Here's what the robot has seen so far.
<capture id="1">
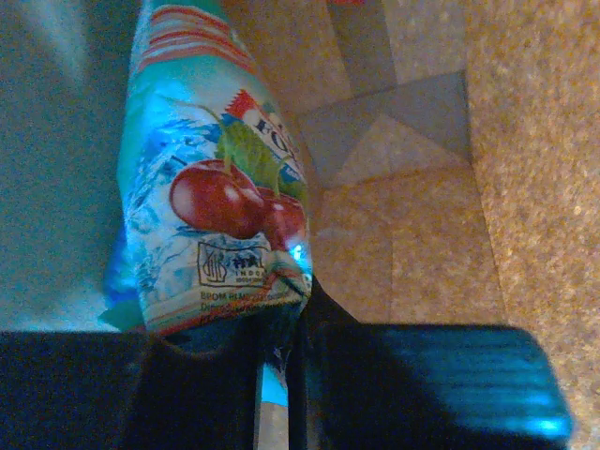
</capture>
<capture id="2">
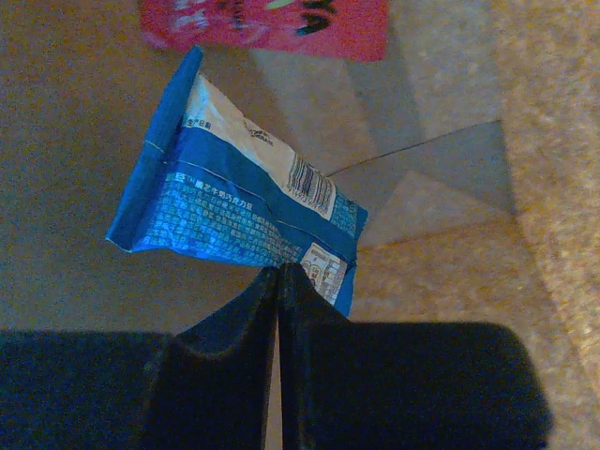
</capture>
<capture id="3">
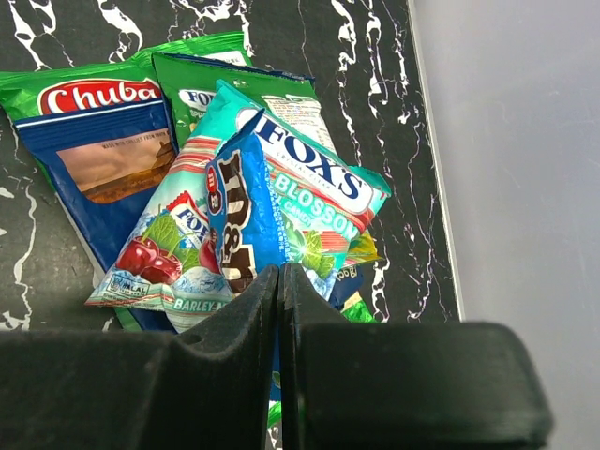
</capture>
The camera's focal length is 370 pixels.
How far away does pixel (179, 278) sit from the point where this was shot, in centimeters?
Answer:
Roughly 17.5 cm.
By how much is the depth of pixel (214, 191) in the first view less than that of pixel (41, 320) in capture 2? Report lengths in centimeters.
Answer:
5.1 cm.
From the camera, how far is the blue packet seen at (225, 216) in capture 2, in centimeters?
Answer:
Roughly 12.8 cm.
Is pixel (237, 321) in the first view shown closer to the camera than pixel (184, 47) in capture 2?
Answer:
Yes.
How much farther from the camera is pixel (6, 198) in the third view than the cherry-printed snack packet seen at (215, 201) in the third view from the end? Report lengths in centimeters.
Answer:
13.6 cm.
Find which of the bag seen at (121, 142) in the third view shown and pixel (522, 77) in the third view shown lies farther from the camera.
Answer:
Pixel (522, 77) in the third view shown.
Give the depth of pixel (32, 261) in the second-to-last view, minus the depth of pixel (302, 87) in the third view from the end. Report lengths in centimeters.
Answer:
-14.1 cm.
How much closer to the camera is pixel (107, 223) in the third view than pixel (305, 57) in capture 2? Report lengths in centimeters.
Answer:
4.3 cm.
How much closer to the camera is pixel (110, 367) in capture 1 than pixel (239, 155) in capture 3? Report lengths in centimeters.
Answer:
12.5 cm.
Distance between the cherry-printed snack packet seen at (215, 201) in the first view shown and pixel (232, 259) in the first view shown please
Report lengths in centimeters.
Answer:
Roughly 1.4 cm.
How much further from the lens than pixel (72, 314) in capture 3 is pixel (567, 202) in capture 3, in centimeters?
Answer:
Roughly 11.6 cm.
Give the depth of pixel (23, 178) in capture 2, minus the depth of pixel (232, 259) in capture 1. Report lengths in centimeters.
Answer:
4.6 cm.
